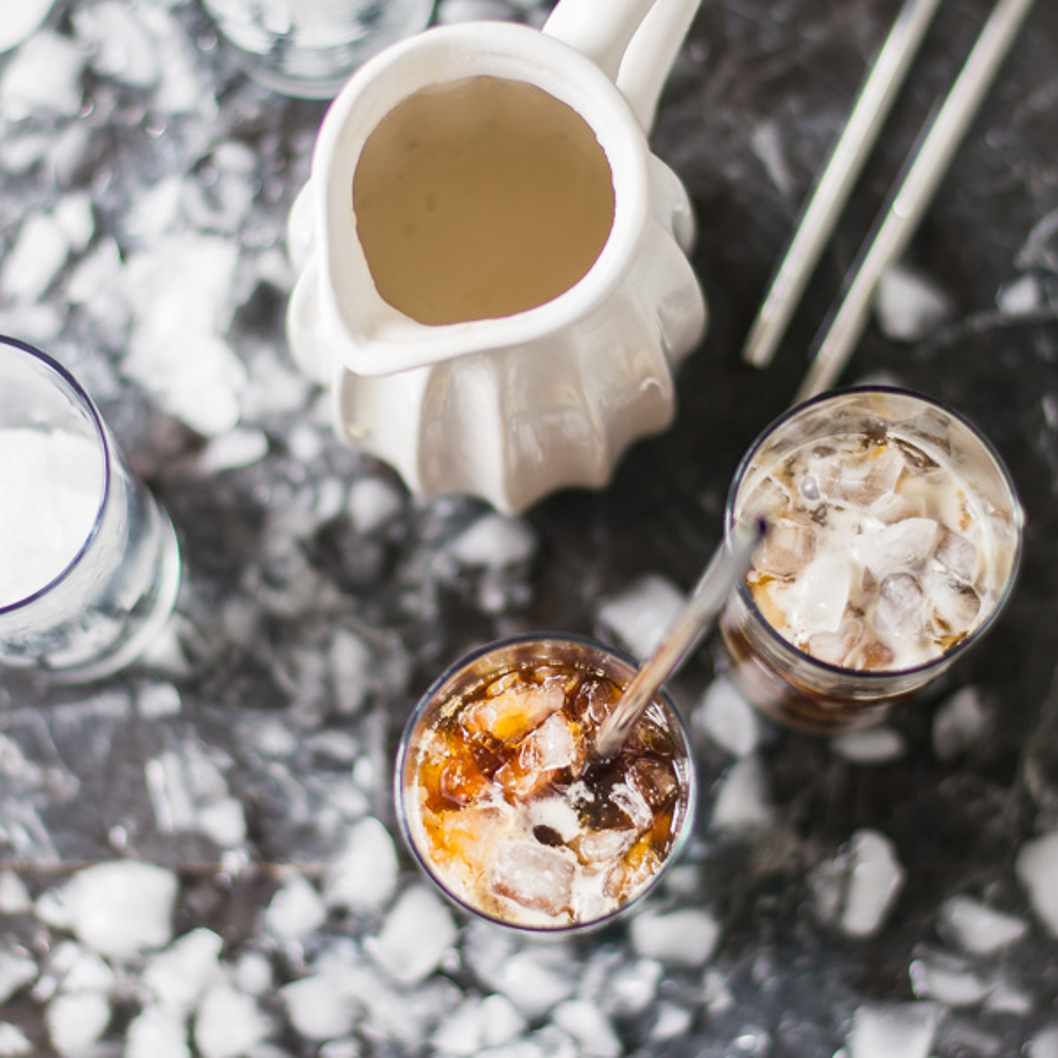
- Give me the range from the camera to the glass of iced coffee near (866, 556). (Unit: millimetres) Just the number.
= 499
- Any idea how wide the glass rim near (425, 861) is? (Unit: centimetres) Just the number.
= 7.4
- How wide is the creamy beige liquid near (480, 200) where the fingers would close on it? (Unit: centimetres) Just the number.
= 6.2
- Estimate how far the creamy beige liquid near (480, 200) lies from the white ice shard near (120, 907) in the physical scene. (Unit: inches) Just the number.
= 8.2
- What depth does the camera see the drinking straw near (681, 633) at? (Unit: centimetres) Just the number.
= 44.1
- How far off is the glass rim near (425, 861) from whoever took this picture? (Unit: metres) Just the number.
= 0.494
